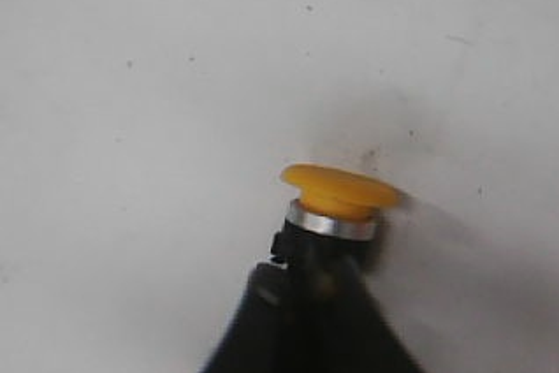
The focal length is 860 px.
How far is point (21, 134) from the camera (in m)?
0.306
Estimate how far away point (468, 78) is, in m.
0.295
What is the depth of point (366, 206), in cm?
26.6
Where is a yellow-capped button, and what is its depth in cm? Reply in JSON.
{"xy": [340, 194], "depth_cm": 26.0}
